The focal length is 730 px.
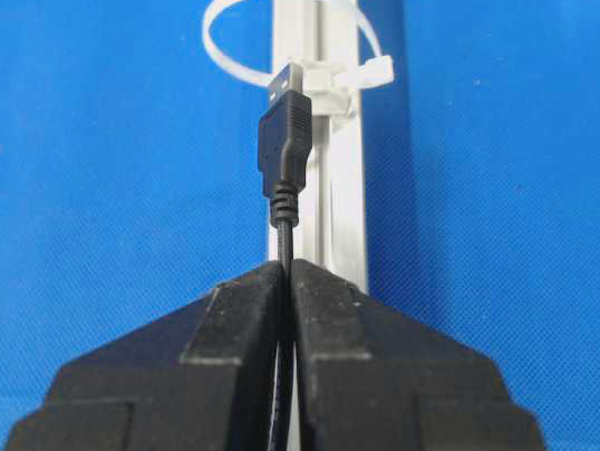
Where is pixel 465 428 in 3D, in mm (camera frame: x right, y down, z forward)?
(16, 19, 69)

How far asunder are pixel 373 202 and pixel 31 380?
12.3 centimetres

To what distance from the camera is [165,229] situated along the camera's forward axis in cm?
24.0

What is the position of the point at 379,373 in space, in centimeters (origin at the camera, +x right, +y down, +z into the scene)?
(0.9, 1.6, 7.8)

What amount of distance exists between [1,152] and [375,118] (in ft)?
0.433

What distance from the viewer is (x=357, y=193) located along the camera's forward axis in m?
0.221

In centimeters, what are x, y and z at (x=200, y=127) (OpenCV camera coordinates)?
(-3.6, -3.5, 25.9)

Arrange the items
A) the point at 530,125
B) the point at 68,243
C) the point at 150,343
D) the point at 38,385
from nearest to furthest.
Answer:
the point at 150,343 < the point at 38,385 < the point at 68,243 < the point at 530,125

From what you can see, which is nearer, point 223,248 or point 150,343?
point 150,343

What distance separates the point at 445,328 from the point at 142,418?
0.557 ft

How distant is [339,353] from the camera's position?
3.27 inches

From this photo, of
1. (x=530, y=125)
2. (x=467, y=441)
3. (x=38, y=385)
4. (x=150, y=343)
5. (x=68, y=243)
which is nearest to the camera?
(x=467, y=441)

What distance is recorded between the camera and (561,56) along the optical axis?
28.1cm

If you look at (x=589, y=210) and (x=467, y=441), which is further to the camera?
(x=589, y=210)

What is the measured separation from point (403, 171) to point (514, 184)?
0.128 ft

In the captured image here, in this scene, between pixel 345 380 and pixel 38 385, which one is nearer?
pixel 345 380

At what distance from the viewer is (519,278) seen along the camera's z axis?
0.778 feet

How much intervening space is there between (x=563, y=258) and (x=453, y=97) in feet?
0.235

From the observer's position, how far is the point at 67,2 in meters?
0.283

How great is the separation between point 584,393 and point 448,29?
0.476 feet

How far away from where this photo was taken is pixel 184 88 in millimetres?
267

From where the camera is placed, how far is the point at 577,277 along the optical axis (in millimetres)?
238

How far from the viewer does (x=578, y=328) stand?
9.06 inches
